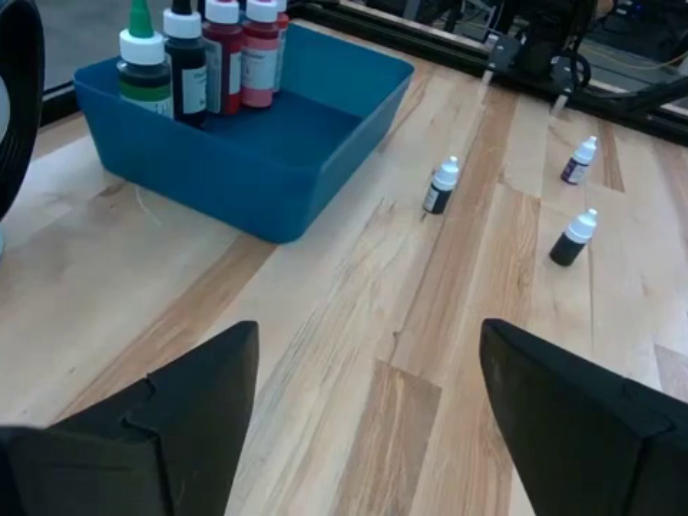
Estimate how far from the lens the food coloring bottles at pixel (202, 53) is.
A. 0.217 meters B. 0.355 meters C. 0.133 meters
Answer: B
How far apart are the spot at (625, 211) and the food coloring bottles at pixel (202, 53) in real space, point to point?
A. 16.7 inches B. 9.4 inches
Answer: A
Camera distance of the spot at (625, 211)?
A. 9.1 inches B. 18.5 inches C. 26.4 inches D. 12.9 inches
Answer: B
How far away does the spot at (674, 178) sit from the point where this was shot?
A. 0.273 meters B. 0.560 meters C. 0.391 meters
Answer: B
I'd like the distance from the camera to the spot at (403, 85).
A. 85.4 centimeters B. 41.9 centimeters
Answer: B
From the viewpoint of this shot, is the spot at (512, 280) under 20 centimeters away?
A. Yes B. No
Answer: B
